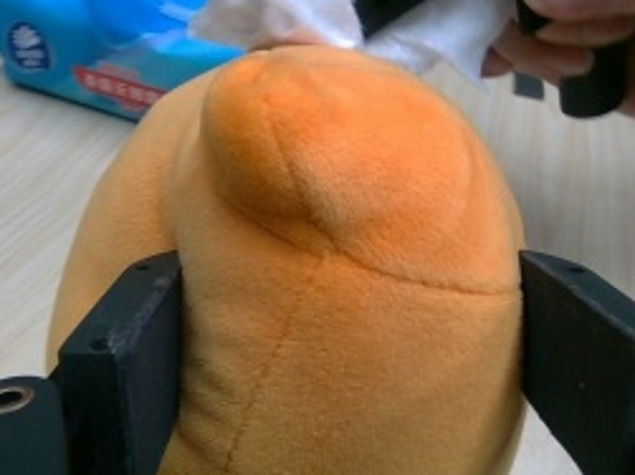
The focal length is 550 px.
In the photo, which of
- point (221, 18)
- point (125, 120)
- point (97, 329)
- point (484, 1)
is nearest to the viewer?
point (97, 329)

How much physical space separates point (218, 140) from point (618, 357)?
6.2 cm

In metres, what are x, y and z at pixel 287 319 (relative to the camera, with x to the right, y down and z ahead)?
(-0.004, 0.012, 0.078)

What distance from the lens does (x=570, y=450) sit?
8.0 centimetres

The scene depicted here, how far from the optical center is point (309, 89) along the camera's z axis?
0.269 feet

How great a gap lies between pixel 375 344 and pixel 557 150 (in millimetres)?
311

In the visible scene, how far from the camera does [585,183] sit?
321 millimetres

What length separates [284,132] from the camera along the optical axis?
78 millimetres

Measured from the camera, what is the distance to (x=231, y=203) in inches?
3.28

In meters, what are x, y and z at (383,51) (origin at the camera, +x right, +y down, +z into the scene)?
(0.018, -0.050, 0.151)

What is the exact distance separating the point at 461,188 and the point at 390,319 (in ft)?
0.076

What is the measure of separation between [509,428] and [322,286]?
0.041 meters

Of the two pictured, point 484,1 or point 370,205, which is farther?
point 484,1

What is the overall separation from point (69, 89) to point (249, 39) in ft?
0.714

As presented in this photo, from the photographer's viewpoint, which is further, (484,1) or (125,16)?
(125,16)

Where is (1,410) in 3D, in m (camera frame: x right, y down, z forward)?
(-0.035, 0.019, 0.060)

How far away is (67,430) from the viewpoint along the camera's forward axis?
0.203ft

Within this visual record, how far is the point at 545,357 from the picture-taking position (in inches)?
3.42

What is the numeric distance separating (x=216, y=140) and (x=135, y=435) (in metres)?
0.043

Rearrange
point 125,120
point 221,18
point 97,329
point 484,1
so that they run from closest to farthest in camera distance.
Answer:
1. point 97,329
2. point 221,18
3. point 484,1
4. point 125,120

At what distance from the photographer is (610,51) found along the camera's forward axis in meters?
0.202

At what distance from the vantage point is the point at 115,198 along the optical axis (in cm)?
10.2

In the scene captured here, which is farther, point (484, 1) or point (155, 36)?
point (155, 36)
